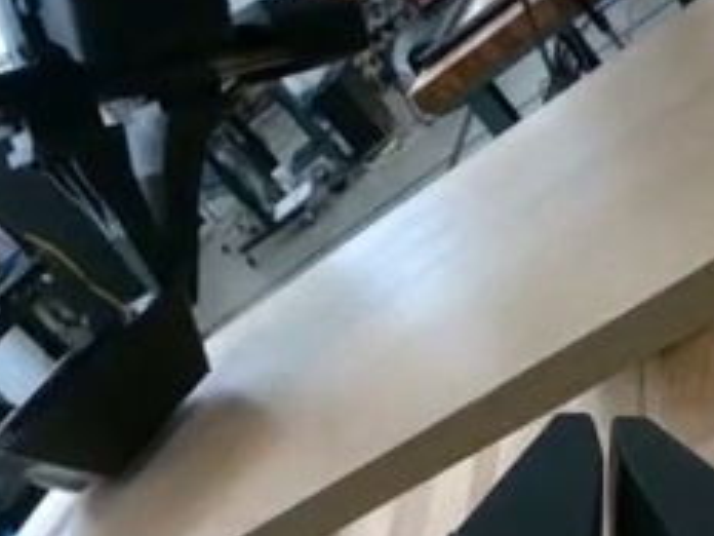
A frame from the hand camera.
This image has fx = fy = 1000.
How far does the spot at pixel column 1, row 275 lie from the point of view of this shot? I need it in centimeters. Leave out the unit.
340.1

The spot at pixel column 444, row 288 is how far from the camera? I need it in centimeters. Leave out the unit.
30.5

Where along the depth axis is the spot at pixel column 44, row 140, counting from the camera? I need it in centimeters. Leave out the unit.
35.8

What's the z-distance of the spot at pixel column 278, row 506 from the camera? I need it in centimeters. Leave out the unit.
26.2

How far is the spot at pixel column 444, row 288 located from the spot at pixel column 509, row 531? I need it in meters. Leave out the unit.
0.232

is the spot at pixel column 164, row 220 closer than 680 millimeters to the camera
yes

